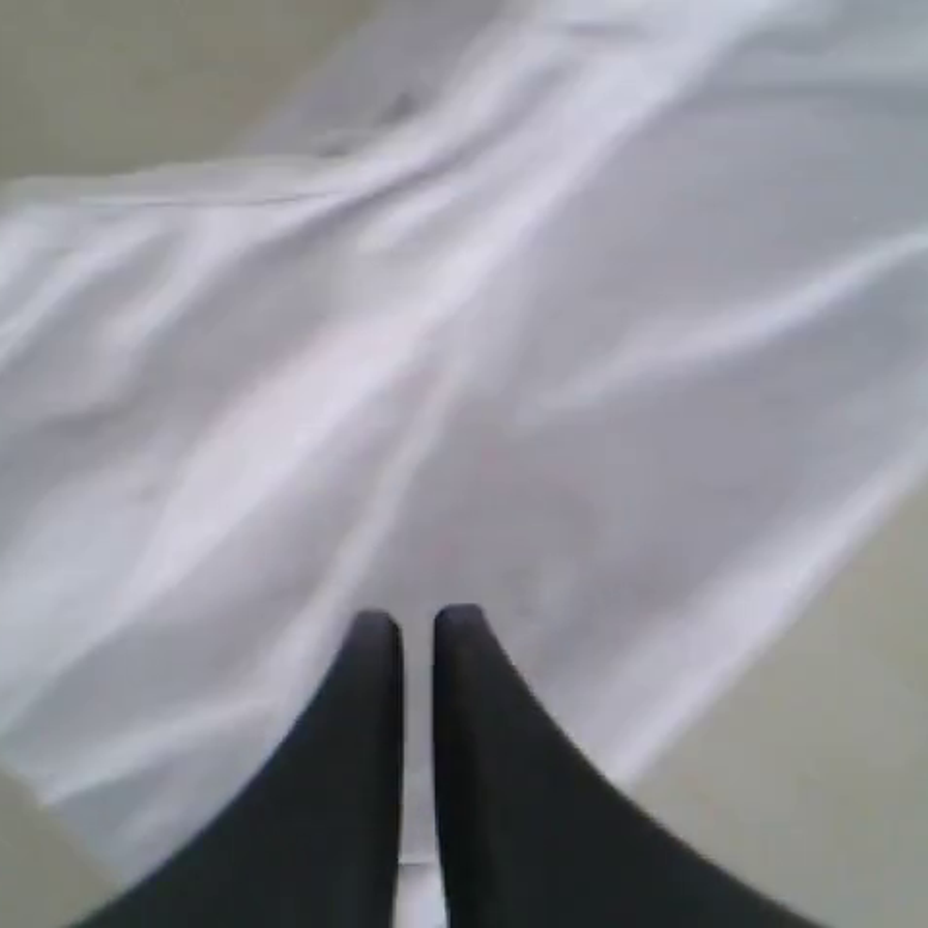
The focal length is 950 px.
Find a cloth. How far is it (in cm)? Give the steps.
Position in the image: (381, 387)
Opposite edges: (329, 67), (651, 759)
Size in the image = sqrt((651 - 329)**2 + (759 - 67)**2) = 763 px
True size ~ 21.5 cm
Depth = focal length * true size / size in the image = 950 * 21.5 / 763 = 26.8 cm
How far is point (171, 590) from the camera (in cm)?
26.1
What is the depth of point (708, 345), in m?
0.272
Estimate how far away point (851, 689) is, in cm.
27.2
